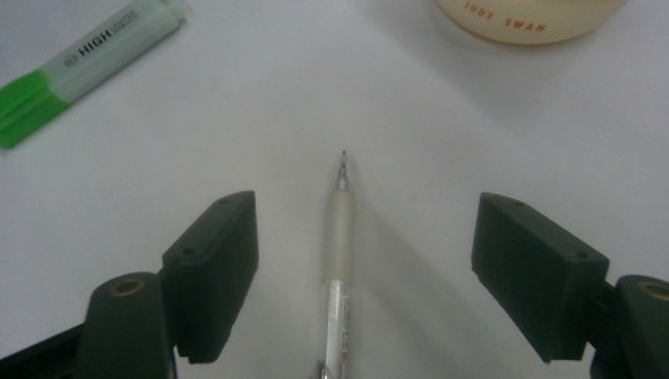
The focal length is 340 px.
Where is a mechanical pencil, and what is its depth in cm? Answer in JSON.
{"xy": [340, 237], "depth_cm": 14.9}
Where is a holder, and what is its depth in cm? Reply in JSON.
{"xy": [529, 19], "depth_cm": 15.3}
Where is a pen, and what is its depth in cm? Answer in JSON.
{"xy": [340, 261], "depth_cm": 14.6}
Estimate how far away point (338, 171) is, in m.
0.161
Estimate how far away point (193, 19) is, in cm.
20.1
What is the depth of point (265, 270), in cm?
14.9
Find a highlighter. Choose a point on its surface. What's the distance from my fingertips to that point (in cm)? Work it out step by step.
Where the fingertips would meet: pixel (361, 209), depth ≈ 11.2 cm
Highlighter: pixel (85, 65), depth ≈ 18.2 cm
Ahead = object depth − fingertip depth = 18.2 − 11.2 = 7.0 cm
Right of the fingertips ≈ -14.2 cm
Down from the fingertips ≈ -7.3 cm
Straight-line distance = √(ahead² + right² + down²) = √(7.0² + (-14.2)² + (-7.3)²) = 17.4 cm
